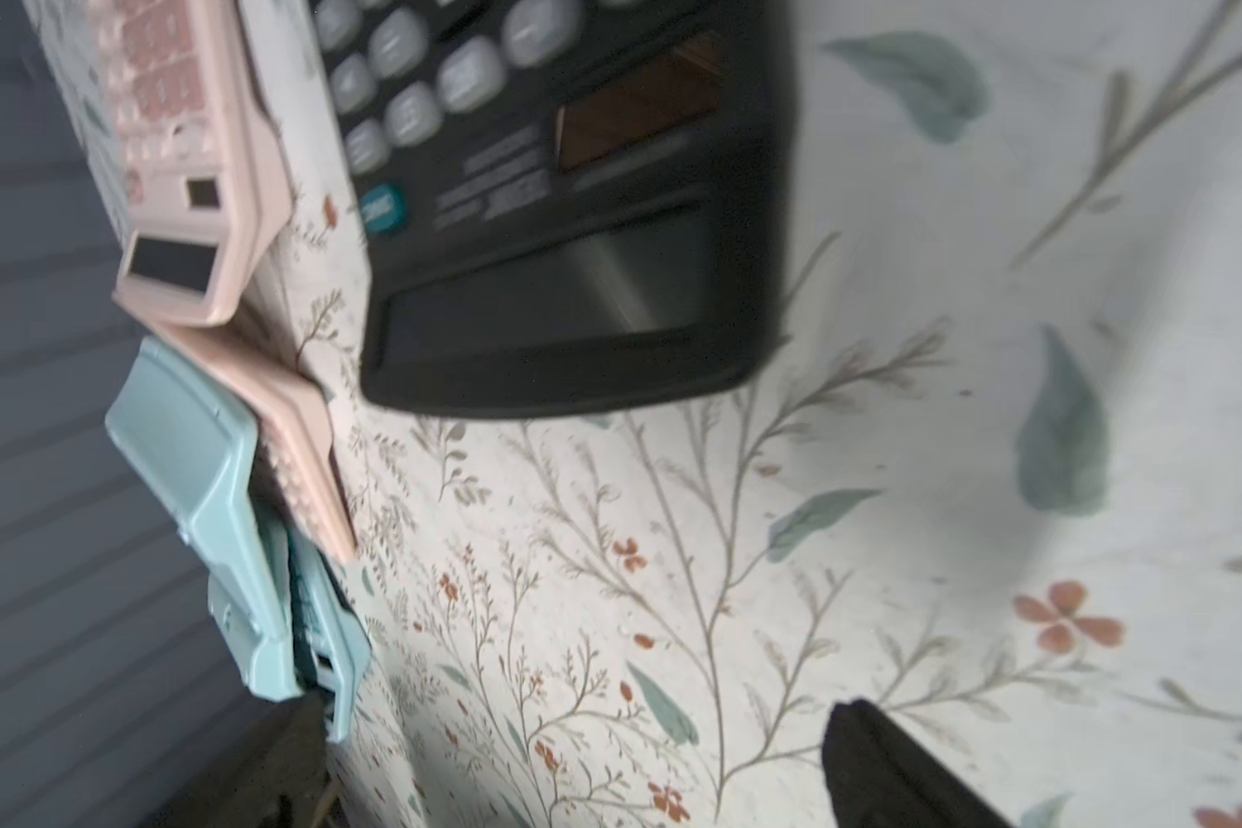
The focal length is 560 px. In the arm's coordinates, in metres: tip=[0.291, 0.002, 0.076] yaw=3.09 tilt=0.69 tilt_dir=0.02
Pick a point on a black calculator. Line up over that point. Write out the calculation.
Black calculator: pixel (562, 66)
Spot straight below the gripper: (757, 515)
Gap right in the image ≈ -0.042 m
Gap up in the image ≈ 0.092 m
Image right, in the arm's axes = (cos(yaw), sin(yaw)) = (cos(3.09), sin(3.09)) = (-0.999, 0.052)
Image up, in the arm's axes = (-sin(yaw), cos(yaw)) = (-0.052, -0.999)
Move = gap right * image right + gap up * image up = -0.042 * (-0.999, 0.052) + 0.092 * (-0.052, -0.999) = (0.037, -0.094) m
Goal = tip + move = (0.291, 0.002) + (0.037, -0.094) = (0.328, -0.092) m
Distance to move = sqrt(0.037^2 + (-0.094)^2) = 0.101 m
Lined up to begin with (within 0.02 m)? 0.101 >= 0.02, so no
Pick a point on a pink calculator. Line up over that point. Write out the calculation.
Pink calculator: pixel (203, 160)
Spot straight below the gripper: (757, 515)
Gap right in the image ≈ -0.214 m
Gap up in the image ≈ 0.065 m
Image right, in the arm's axes = (cos(yaw), sin(yaw)) = (cos(3.09), sin(3.09)) = (-0.999, 0.052)
Image up, in the arm's axes = (-sin(yaw), cos(yaw)) = (-0.052, -0.999)
Move = gap right * image right + gap up * image up = -0.214 * (-0.999, 0.052) + 0.065 * (-0.052, -0.999) = (0.210, -0.076) m
Goal = tip + move = (0.291, 0.002) + (0.210, -0.076) = (0.501, -0.074) m
Distance to move = sqrt(0.210^2 + (-0.076)^2) = 0.223 m
Lined up to begin with (within 0.02 m)? 0.223 >= 0.02, so no
